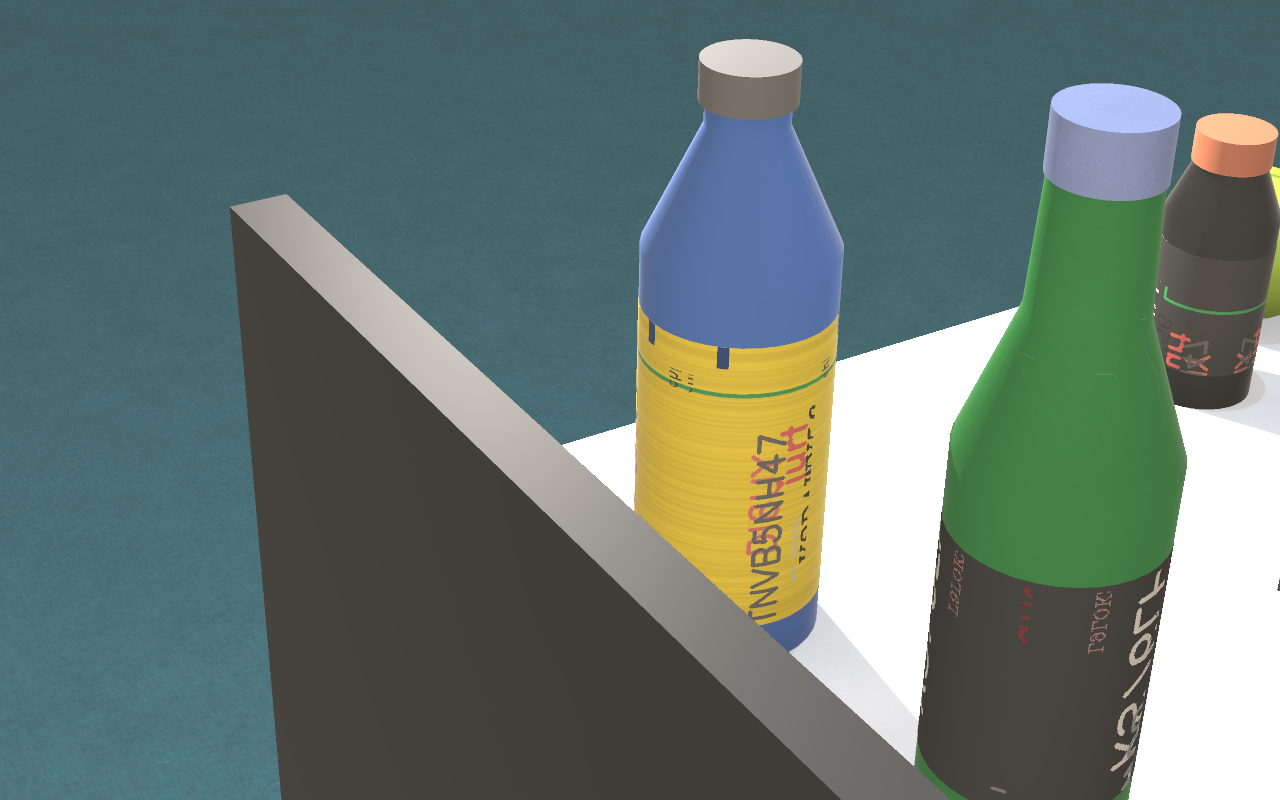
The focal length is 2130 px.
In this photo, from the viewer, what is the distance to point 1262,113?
134.38 inches

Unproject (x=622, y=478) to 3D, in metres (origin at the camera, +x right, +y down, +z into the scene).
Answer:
(-0.006, 0.029, 0.783)

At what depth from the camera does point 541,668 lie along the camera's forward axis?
1.871 ft

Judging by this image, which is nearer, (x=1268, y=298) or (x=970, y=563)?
(x=970, y=563)

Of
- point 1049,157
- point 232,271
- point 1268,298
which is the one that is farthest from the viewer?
point 232,271

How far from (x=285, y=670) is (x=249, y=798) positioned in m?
1.235

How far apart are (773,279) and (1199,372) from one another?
274 mm

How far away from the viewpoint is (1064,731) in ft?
1.814

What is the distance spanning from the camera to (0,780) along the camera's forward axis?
197.3 cm

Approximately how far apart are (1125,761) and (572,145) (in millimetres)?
2736

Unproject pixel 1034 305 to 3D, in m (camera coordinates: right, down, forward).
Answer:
(0.096, -0.023, 0.516)

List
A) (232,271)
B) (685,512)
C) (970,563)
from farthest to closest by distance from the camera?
(232,271), (685,512), (970,563)

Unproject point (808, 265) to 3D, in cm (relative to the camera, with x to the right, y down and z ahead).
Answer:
(4.9, -3.9, 62.4)

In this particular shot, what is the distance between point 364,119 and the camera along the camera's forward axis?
332.5 cm

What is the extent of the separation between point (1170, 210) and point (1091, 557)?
0.319 meters

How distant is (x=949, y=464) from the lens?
54.6 cm

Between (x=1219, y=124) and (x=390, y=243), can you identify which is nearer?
(x=1219, y=124)

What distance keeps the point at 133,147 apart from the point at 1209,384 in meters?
2.611

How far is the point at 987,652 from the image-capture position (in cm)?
54.8

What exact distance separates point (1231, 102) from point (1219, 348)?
2771mm

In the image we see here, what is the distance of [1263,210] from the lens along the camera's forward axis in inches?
31.38

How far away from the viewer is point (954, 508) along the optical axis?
544 millimetres
